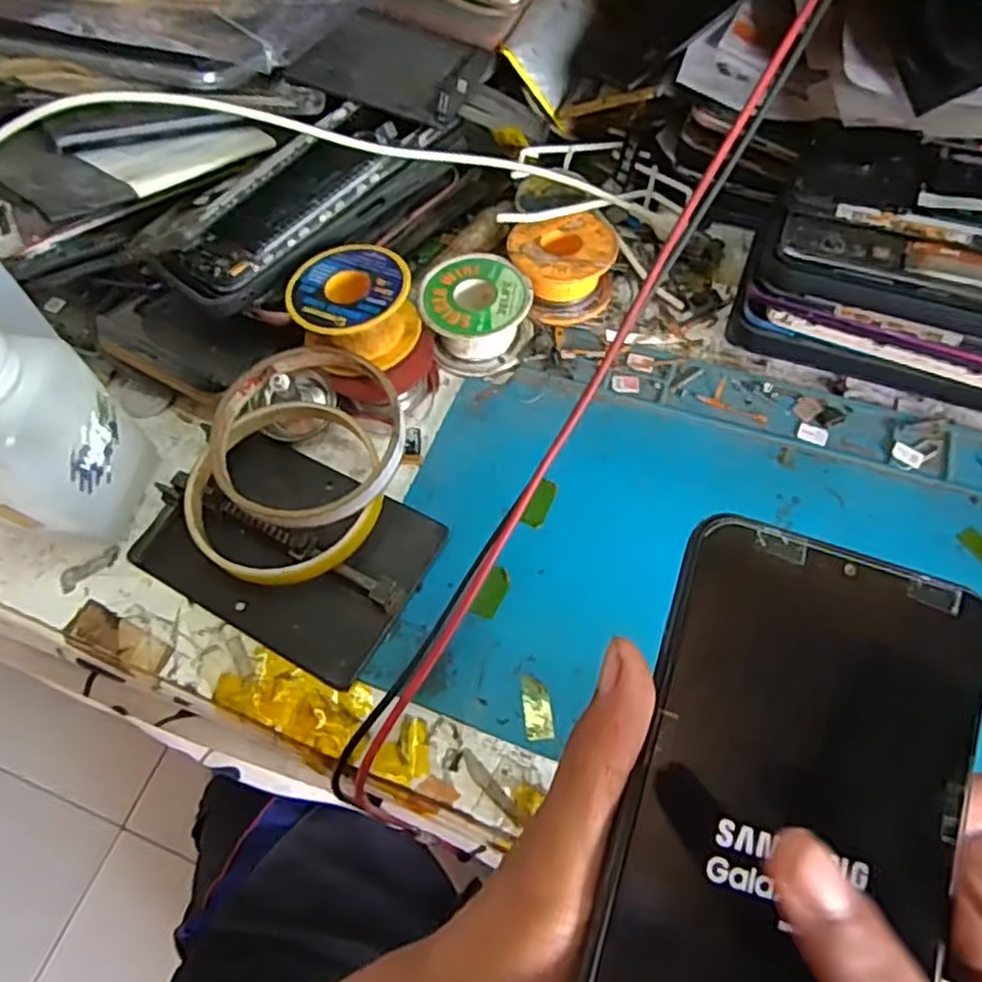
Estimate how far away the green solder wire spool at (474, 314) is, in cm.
35.0
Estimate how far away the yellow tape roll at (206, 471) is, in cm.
30.9
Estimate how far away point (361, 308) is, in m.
0.307
